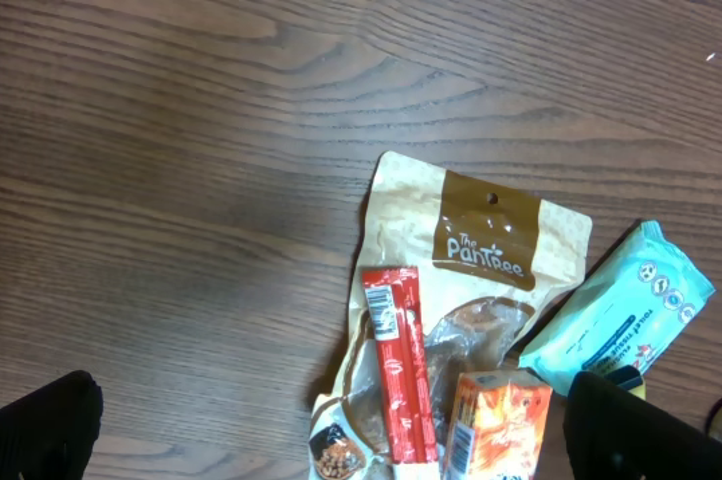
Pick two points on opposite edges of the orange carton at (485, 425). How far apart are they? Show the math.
Real size ≈ 5.4 cm
Edge pixels: (452, 420), (543, 435)
Apparent size = √((543 − 452)² + (435 − 420)²) = 92 px
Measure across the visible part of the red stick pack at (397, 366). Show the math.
Real size ≈ 2.7 cm
Edge pixels: (379, 368), (425, 363)
Apparent size = √((425 − 379)² + (368 − 363)²) = 46 px
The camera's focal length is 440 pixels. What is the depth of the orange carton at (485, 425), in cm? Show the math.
Distance from the camera = focal length × real size / apparent size = 440 × 5.4 / 92 = 25.8 cm
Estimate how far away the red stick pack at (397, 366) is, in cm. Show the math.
Distance from the camera = focal length × real size / apparent size = 440 × 2.7 / 46 = 25.8 cm
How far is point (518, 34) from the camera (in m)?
0.263
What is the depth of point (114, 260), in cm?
26.5
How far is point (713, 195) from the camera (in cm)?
30.3
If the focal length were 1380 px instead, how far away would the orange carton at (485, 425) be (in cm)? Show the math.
Distance from the camera = focal length × real size / apparent size = 1380 × 5.4 / 92 = 81.0 cm
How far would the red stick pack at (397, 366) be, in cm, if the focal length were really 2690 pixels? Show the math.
Distance from the camera = focal length × real size / apparent size = 2690 × 2.7 / 46 = 157.9 cm
